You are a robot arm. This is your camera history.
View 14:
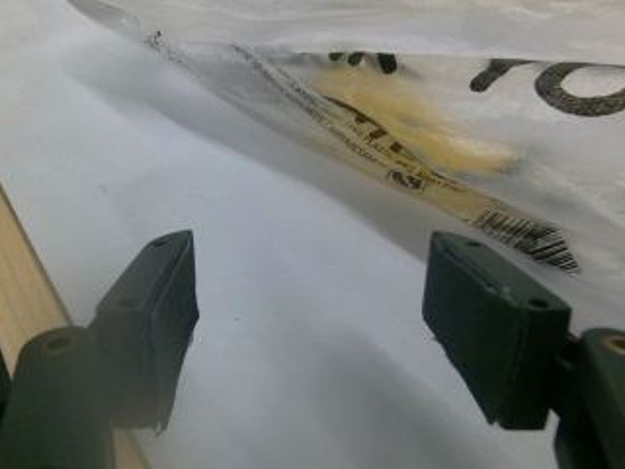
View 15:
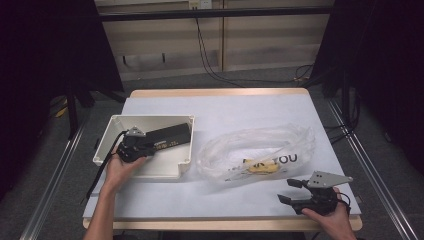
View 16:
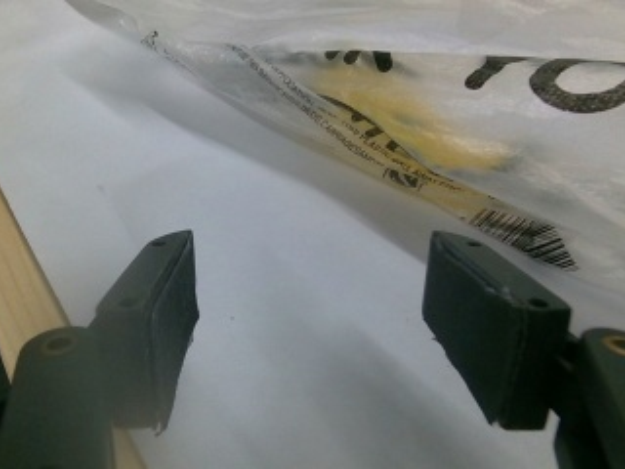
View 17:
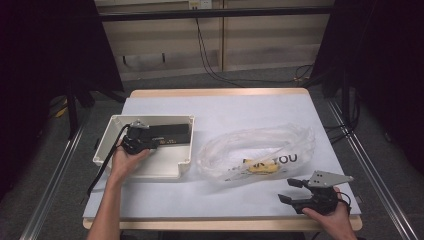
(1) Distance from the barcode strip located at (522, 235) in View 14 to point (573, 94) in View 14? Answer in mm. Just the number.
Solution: 49
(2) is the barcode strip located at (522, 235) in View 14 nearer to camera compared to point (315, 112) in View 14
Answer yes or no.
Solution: Yes.
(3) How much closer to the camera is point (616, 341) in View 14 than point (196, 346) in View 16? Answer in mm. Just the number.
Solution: 70
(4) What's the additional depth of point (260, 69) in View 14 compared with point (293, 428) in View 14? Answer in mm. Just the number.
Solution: 57
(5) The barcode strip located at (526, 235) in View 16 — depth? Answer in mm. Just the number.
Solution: 152
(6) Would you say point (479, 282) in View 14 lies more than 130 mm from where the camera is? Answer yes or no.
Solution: No.
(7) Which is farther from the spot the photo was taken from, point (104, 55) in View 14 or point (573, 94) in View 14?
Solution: point (104, 55) in View 14
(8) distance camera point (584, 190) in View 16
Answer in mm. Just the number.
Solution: 126
